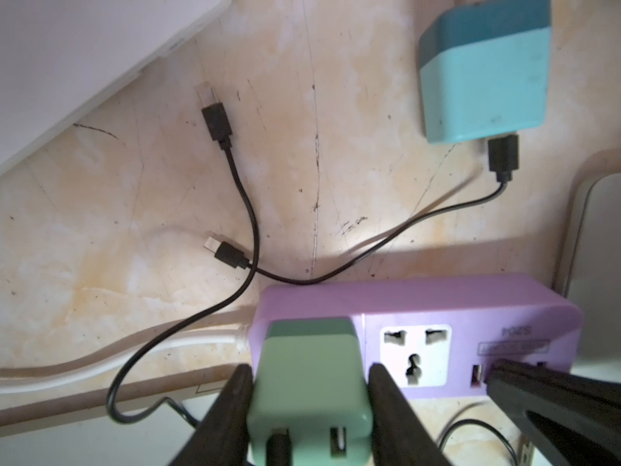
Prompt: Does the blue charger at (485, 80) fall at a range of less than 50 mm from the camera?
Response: no

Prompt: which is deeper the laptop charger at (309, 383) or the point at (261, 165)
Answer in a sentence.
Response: It's the point at (261, 165).

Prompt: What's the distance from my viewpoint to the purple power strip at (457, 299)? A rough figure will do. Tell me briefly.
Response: Depth: 129 mm.

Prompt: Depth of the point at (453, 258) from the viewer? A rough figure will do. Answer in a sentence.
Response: The camera is 148 mm from the point at (453, 258).

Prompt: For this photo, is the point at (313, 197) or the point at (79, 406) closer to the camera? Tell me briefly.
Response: The point at (313, 197).

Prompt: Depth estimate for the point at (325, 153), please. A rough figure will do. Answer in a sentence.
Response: It's roughly 133 mm from the lens.

